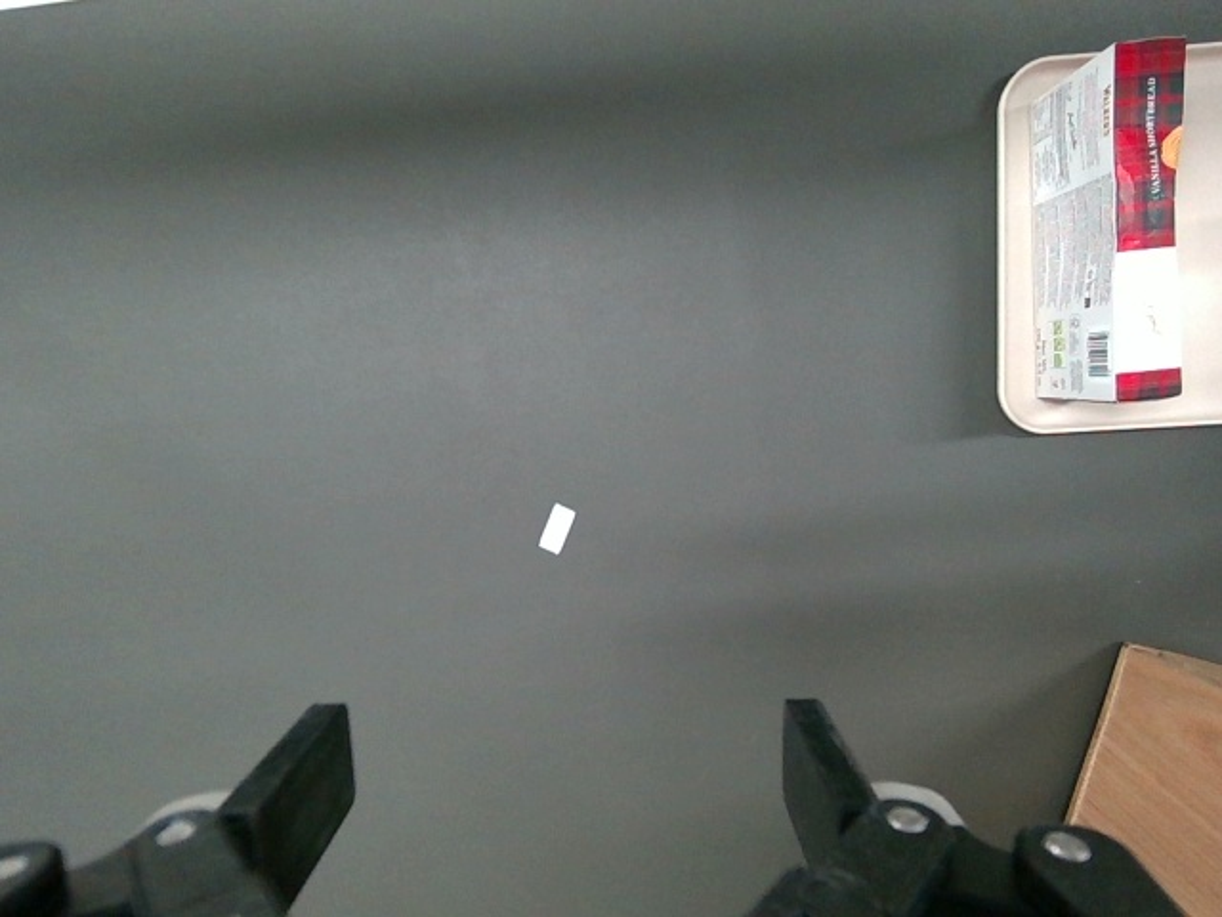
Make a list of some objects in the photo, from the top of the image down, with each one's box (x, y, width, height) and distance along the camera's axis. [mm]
red and white box: [1031, 38, 155, 363], 433 mm
small white paper piece: [538, 504, 37, 50], 577 mm

